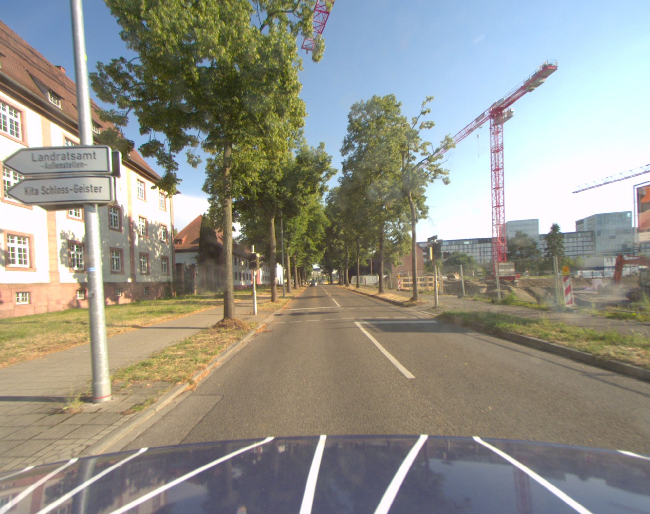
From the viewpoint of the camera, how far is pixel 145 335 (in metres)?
9.37

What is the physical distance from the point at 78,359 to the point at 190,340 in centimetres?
252

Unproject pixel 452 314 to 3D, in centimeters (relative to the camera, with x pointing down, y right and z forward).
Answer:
(224, 490, 1136)

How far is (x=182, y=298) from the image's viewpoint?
2635cm

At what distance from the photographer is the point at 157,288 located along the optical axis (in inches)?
1109

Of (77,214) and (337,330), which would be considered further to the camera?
(337,330)

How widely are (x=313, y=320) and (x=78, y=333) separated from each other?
8.18m

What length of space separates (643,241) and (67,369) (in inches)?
675

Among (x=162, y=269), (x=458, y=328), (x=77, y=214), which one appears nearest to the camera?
(x=77, y=214)

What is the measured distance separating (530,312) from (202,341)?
11.7m

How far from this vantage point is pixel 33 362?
20.9 ft

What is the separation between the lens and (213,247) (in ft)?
151

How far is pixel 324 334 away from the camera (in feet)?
31.2

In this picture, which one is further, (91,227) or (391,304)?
(91,227)

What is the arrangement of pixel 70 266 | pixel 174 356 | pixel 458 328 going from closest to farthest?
pixel 174 356 → pixel 458 328 → pixel 70 266

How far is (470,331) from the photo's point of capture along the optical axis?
927cm

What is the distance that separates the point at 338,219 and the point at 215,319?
26339mm

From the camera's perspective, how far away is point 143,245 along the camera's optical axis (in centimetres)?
2652

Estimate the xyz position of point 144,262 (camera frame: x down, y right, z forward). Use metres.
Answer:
(0.56, -15.99, 26.44)

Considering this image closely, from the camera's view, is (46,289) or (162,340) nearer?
(162,340)

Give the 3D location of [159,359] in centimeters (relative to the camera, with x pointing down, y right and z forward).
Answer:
(226, -365, 638)

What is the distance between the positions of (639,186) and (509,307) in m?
5.87

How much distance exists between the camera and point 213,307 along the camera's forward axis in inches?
721
